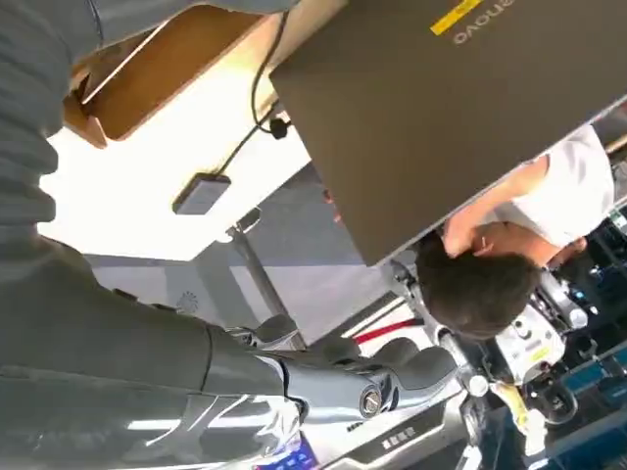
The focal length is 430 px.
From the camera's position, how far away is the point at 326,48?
394 mm

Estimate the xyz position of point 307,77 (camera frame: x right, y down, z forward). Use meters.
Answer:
(-0.005, -0.146, 0.396)

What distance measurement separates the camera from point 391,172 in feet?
1.04

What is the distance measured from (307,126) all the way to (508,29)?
0.578 feet

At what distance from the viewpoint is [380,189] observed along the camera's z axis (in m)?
0.32

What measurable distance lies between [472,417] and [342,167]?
5.04 meters

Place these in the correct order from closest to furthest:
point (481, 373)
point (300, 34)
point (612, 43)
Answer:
1. point (612, 43)
2. point (300, 34)
3. point (481, 373)

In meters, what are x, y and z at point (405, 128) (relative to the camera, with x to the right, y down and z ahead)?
(0.071, -0.082, 0.322)

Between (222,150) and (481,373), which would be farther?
(481,373)

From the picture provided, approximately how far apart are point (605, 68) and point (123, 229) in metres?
0.53

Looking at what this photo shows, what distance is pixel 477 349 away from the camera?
1959mm

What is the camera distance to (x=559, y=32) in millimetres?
281

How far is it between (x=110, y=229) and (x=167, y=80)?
365 millimetres

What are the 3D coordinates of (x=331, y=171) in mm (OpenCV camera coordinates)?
(16, -51, 347)

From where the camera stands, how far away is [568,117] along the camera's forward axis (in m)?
0.26

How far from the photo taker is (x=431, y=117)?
0.31m

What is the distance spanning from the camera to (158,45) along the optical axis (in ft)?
0.75

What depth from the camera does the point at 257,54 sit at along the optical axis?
1.315 ft

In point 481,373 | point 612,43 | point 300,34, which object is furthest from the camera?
point 481,373

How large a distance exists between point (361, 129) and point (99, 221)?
0.34 meters

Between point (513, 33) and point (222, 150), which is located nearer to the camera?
point (513, 33)

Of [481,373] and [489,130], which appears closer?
[489,130]

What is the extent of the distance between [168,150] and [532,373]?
192.7 cm
